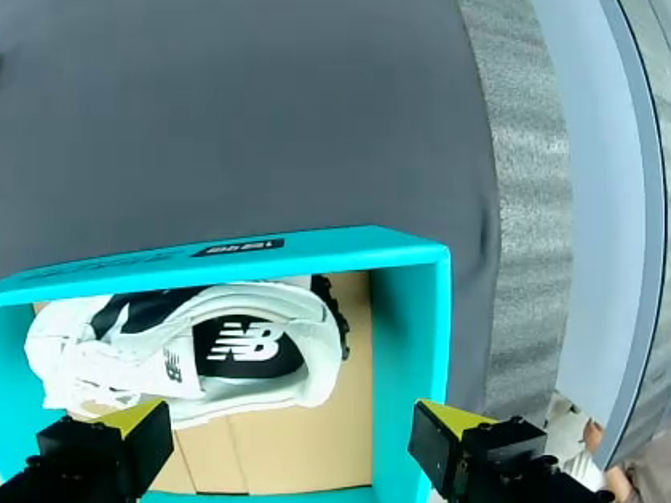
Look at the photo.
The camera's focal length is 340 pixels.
I'd like the distance from the camera to the spot at pixel (313, 457).
[A] 21.1 inches [B] 6.9 inches [C] 12.1 inches
C
How far is the spot at pixel (484, 446) from the spot at pixel (313, 457)?
[A] 7.9 inches [B] 11.8 inches
B
Of the two, the spot at pixel (403, 320) and the spot at pixel (484, 446), which is closest to the camera?
[A] the spot at pixel (403, 320) [B] the spot at pixel (484, 446)
B
What's the camera's distance to the spot at pixel (537, 99)?
[A] 11.9 inches [B] 7.0 inches
A
Let me know the depth of the spot at pixel (344, 74).
[A] 10.7 inches [B] 15.8 inches
A
Along the viewing direction, how far away is the spot at pixel (507, 63)?
[A] 5.4 inches [B] 11.5 inches
B
The spot at pixel (507, 63) to the spot at pixel (344, 74), how far?
[A] 7.5 inches [B] 15.1 inches [C] 3.7 inches [D] 1.8 inches
A
